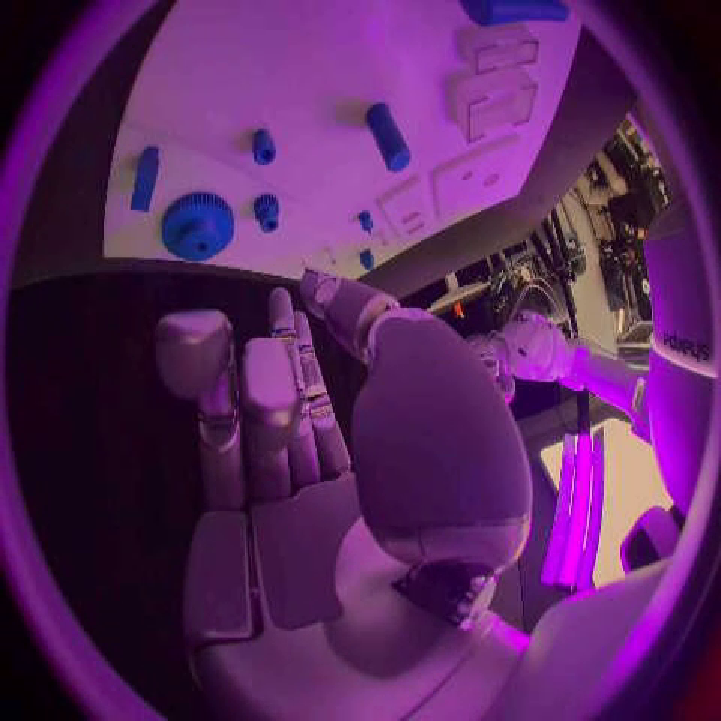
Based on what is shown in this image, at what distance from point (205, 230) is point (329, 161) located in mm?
102

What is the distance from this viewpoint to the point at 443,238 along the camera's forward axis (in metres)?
0.34

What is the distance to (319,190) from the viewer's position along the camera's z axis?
153mm

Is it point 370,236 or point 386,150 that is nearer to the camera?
point 386,150

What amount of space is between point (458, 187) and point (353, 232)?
0.467 ft

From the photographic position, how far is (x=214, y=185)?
102 mm

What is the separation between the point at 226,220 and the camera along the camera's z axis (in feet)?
0.41

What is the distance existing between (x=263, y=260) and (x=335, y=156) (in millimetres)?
138

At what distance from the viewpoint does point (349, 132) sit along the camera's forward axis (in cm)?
10.4

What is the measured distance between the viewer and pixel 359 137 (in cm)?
10.9

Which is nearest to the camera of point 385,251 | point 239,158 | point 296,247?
point 239,158

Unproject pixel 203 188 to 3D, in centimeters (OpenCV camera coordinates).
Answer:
(-10.7, -9.7, 9.9)

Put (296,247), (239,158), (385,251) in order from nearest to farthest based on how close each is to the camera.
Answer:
1. (239,158)
2. (296,247)
3. (385,251)

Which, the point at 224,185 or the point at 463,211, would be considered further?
the point at 463,211

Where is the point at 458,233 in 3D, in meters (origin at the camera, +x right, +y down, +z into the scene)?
(0.204, -0.201, 0.339)

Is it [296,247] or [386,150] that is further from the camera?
[296,247]

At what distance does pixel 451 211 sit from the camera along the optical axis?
24.8 centimetres

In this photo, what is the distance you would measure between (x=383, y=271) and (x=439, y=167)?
0.831 ft

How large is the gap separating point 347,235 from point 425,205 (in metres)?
0.11

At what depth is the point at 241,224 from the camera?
0.15 m

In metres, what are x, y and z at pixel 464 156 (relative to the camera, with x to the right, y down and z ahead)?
(0.115, -0.171, 0.152)

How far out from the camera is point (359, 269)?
363 millimetres

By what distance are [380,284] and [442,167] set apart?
334 millimetres
